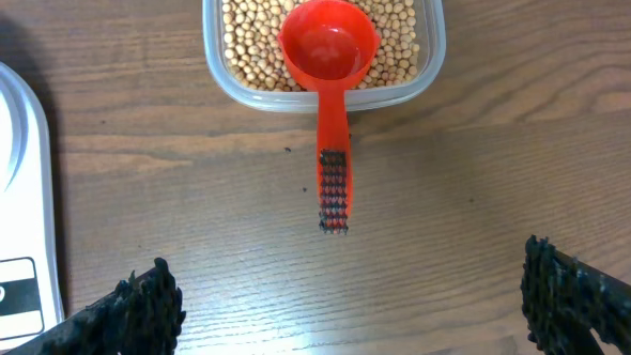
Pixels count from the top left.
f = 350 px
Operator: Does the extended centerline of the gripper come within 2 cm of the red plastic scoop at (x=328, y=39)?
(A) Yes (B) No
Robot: (B) No
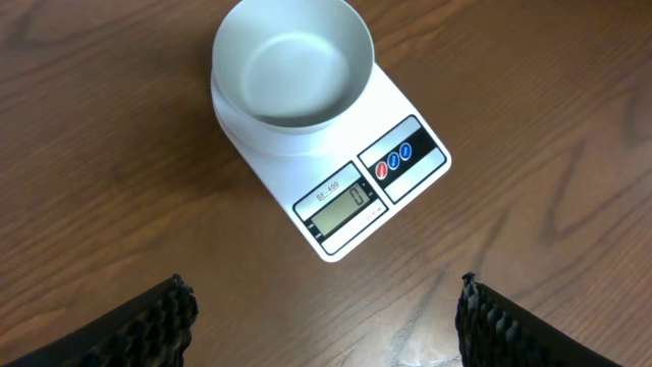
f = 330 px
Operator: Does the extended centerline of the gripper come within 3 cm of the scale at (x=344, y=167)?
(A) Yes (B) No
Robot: (B) No
